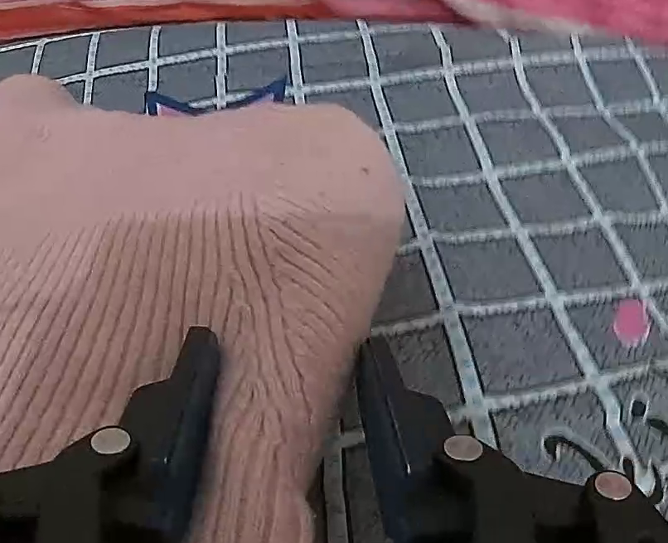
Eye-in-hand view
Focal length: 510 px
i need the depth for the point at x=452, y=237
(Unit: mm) Approx. 201 mm.
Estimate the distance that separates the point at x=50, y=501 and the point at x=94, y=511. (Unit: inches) Approx. 0.3 in.
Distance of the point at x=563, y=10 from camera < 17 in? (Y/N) Y.
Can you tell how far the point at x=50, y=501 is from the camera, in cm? Approx. 6.2 cm.
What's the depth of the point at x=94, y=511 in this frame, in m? Approx. 0.063 m.
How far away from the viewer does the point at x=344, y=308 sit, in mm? Approx. 121 mm.
